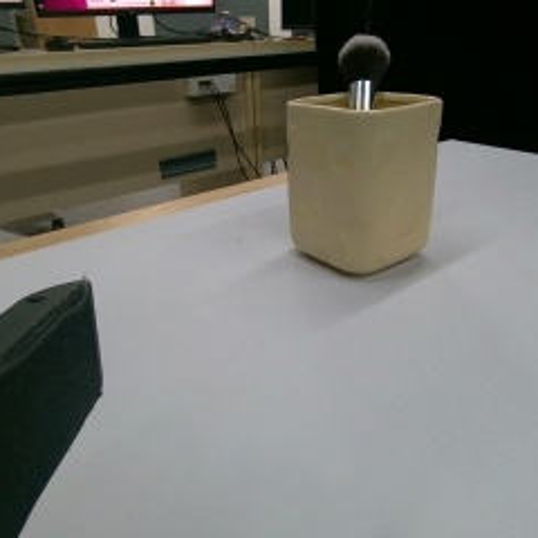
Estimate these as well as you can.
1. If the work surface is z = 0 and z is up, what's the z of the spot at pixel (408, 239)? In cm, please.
2.1 cm
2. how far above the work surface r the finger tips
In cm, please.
9.6 cm
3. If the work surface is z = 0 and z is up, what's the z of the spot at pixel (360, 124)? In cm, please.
10.2 cm
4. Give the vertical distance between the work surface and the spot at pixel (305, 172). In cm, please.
6.7 cm
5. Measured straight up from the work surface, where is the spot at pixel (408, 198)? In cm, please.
5.1 cm
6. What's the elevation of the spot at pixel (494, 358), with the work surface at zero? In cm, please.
0.0 cm
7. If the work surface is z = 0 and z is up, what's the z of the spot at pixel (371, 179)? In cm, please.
7.0 cm
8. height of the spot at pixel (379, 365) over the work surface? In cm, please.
0.0 cm
